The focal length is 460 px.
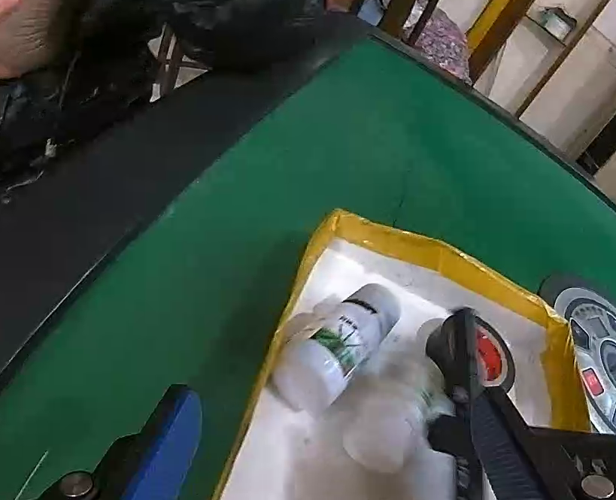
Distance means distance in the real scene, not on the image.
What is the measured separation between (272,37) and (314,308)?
25.4 centimetres

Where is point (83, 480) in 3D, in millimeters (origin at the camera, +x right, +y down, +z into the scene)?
(-42, 42, 70)

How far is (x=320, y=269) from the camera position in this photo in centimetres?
26.5

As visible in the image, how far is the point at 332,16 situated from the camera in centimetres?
65.3

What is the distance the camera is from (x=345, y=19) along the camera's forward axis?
661 millimetres

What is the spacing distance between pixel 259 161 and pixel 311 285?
121mm

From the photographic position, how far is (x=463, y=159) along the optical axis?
0.490 m

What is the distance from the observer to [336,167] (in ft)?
1.215

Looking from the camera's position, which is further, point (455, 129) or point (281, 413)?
point (455, 129)

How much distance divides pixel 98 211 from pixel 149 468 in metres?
0.196

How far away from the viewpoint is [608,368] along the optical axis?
13.83 inches

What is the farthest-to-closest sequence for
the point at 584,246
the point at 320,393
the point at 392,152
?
the point at 584,246 > the point at 392,152 > the point at 320,393

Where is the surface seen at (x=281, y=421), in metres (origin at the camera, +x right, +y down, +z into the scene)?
(-0.013, 0.079, 0.204)

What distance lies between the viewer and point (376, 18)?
1501 mm

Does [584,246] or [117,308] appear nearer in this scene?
[117,308]

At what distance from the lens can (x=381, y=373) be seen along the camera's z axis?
232mm

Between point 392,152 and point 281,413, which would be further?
point 392,152

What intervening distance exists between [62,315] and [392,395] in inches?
6.41

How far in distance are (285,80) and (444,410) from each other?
33.9cm

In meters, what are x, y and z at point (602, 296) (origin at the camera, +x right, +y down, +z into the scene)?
(0.325, 0.049, 0.435)

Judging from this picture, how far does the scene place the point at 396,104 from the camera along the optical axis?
51.0 cm

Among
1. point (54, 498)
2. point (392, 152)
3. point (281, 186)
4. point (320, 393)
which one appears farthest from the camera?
point (392, 152)

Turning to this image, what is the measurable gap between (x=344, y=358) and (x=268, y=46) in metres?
0.290
